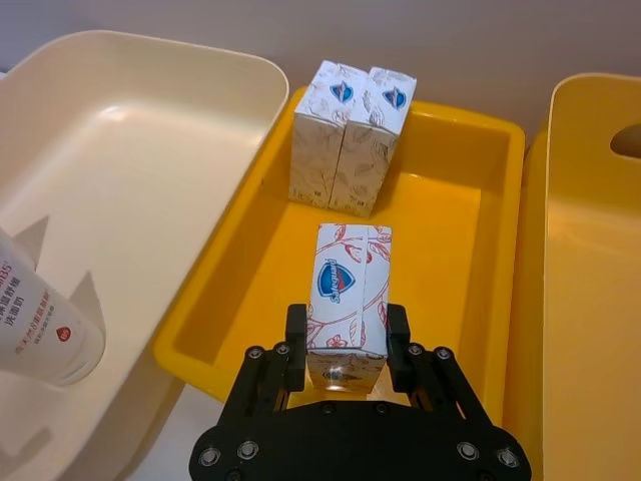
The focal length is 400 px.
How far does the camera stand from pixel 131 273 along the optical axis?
0.315m

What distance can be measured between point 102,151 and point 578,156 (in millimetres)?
420

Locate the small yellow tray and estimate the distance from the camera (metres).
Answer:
(456,252), 0.314 metres

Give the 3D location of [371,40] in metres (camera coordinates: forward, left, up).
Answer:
(0.292, -0.036, 0.149)

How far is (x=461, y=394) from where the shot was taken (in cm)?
12.7

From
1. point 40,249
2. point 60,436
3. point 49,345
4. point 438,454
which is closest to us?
point 438,454

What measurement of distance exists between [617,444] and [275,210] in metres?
0.278

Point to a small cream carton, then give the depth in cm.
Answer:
(347, 293), 16.2 cm

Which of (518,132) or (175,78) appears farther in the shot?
(175,78)

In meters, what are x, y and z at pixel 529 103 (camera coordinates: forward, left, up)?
(0.289, -0.153, 0.101)

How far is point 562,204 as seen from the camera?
32.6cm

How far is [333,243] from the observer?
170 millimetres

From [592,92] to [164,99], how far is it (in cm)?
37.0

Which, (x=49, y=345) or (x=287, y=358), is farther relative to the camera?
(x=49, y=345)

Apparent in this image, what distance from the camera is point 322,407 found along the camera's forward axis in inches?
4.83

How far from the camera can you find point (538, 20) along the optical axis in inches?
9.59

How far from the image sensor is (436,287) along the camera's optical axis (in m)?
0.298

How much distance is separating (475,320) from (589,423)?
10.2 centimetres

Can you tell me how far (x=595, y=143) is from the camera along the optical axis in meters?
0.281
